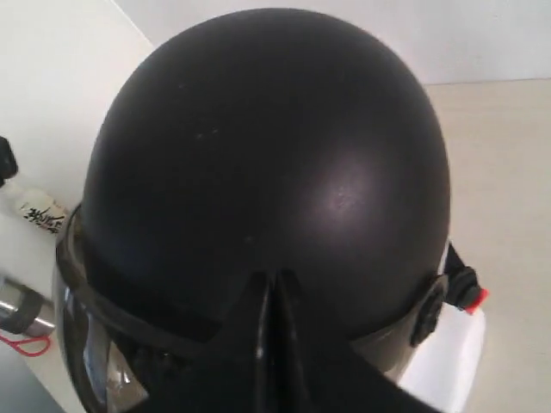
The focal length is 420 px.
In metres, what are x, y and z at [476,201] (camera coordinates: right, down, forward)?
(0.264, 0.016, 0.558)

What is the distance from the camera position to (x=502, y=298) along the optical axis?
0.47 meters

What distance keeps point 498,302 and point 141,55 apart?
0.89m

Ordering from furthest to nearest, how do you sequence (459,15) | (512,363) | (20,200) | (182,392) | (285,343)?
(20,200)
(459,15)
(512,363)
(285,343)
(182,392)

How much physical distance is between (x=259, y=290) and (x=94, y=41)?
3.163 ft

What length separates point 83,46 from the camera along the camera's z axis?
900 mm

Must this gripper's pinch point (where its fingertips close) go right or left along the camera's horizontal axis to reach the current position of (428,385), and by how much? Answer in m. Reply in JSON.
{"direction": "right", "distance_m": 0.141}

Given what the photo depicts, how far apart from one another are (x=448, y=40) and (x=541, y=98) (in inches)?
6.04

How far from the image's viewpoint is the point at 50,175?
88.0 cm

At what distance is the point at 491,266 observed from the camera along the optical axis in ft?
1.63

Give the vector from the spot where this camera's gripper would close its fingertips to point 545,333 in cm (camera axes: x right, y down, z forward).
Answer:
(27.1, 11.1, 30.6)

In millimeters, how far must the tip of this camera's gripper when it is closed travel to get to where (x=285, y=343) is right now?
35

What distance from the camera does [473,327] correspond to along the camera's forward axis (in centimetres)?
40.7

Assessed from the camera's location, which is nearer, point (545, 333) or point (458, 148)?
point (545, 333)

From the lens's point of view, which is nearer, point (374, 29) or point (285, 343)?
point (285, 343)

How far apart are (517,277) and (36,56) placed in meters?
0.89

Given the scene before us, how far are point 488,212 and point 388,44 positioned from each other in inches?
12.32

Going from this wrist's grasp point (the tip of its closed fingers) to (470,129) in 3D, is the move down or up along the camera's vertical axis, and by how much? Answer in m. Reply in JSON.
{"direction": "up", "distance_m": 0.122}

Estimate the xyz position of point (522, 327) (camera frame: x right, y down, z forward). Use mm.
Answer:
(255, 142, 440)

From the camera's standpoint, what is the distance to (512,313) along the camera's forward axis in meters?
0.45

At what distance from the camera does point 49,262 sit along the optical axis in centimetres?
90.6

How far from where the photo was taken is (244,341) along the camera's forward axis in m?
0.08

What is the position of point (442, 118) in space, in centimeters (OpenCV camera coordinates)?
(26.8, -11.4, 68.1)

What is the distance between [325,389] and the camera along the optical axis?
6.5 centimetres

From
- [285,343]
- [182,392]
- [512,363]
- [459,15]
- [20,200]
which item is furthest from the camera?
[20,200]

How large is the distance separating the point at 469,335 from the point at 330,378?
15.41 inches

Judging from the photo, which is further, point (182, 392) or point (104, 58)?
point (104, 58)
